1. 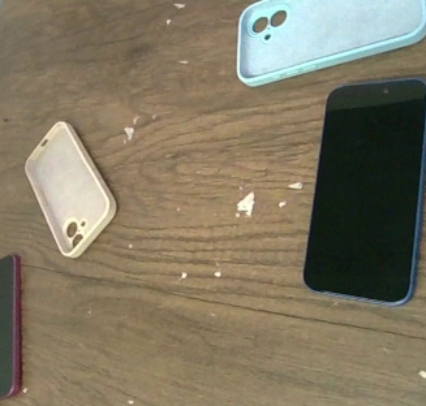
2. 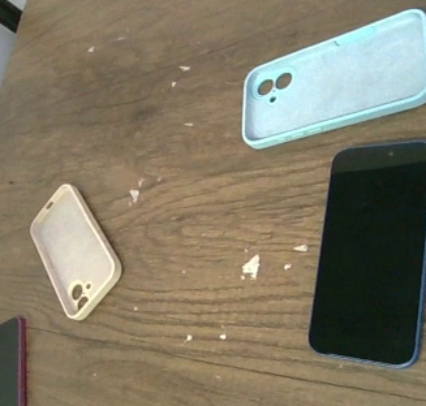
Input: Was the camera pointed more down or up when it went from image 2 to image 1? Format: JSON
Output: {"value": "down"}
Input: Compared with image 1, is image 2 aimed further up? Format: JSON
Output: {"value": "yes"}
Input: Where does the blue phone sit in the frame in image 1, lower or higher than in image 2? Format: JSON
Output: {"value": "higher"}
